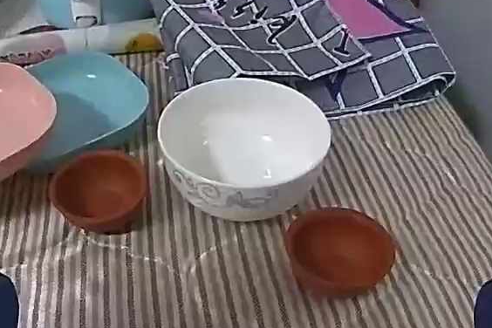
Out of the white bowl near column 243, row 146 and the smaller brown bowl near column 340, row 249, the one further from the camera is the white bowl.
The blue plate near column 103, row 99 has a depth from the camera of 48.4 centimeters.
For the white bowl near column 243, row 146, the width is 11.8 centimeters.
